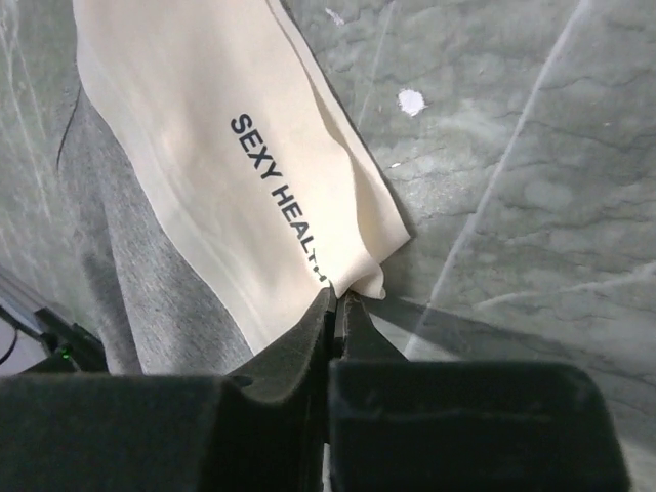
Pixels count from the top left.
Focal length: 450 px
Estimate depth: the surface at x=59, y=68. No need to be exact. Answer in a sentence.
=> The depth is 229 millimeters.
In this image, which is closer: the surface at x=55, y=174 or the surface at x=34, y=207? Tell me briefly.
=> Closer: the surface at x=55, y=174
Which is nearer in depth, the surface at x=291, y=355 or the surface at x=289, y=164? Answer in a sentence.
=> It looks like the surface at x=291, y=355 is nearer.
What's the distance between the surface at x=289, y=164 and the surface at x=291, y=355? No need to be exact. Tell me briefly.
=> Roughly 69 millimeters.
